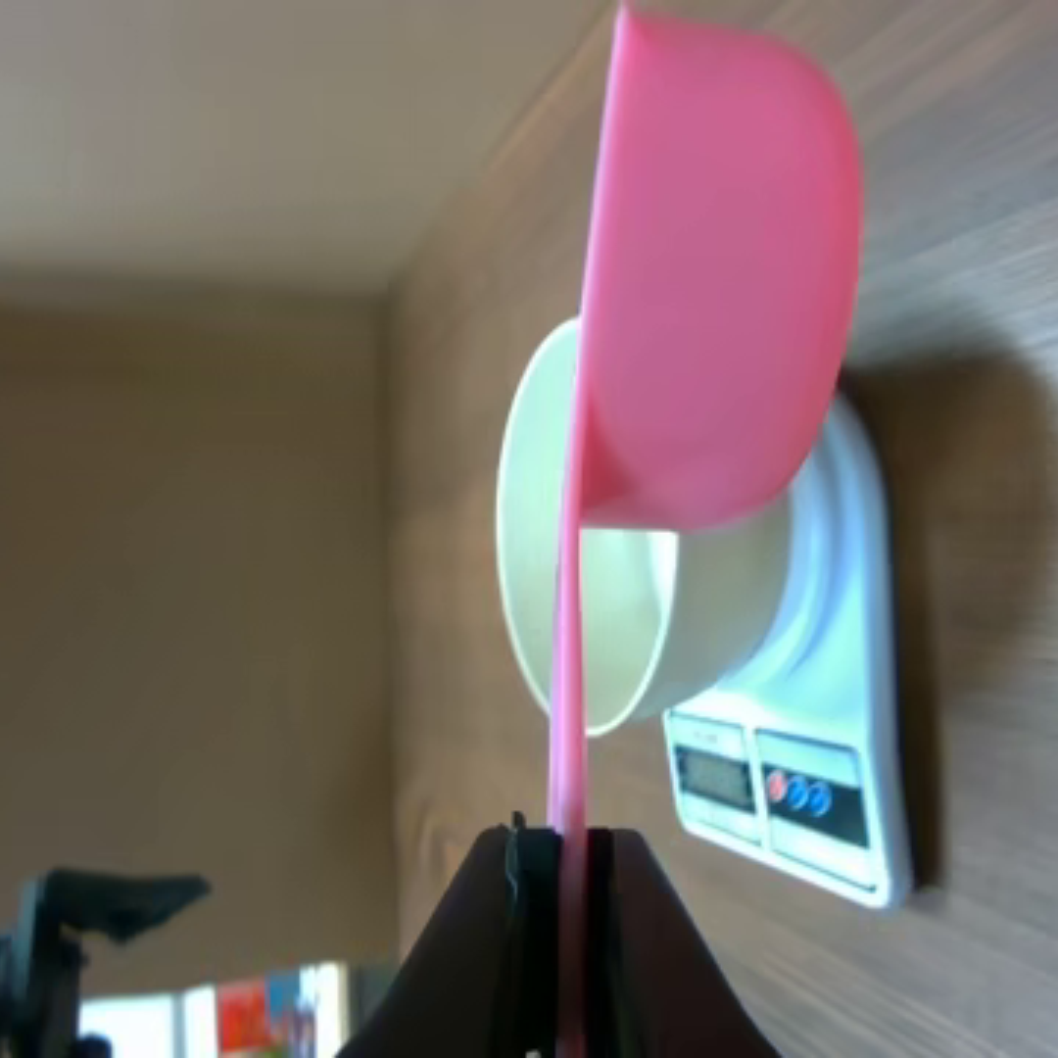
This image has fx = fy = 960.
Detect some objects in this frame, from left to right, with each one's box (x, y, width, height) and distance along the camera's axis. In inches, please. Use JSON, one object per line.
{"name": "white bowl", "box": [497, 320, 294, 418], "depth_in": 18.2}
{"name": "white kitchen scale", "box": [664, 397, 247, 511], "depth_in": 15.4}

